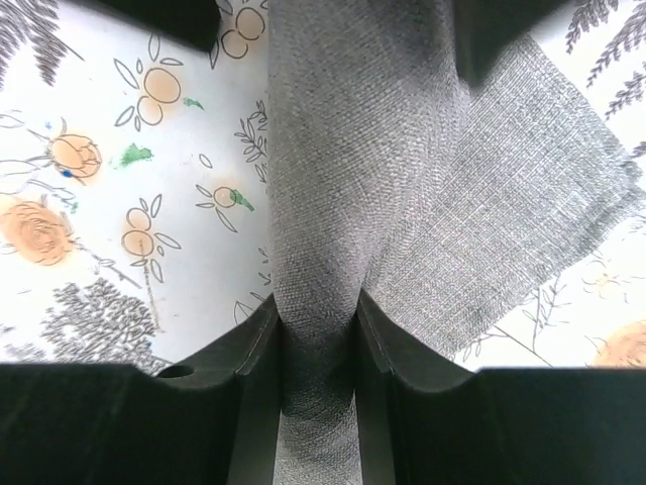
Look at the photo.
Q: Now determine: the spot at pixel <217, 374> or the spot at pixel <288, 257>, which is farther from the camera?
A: The spot at pixel <288, 257>.
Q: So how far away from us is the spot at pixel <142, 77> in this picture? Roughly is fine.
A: 134 mm.
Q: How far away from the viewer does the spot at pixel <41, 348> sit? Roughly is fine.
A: 181 mm.
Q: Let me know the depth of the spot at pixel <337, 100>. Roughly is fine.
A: 105 mm.
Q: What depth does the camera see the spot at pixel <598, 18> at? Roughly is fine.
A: 118 mm.
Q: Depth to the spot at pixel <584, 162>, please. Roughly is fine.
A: 132 mm.
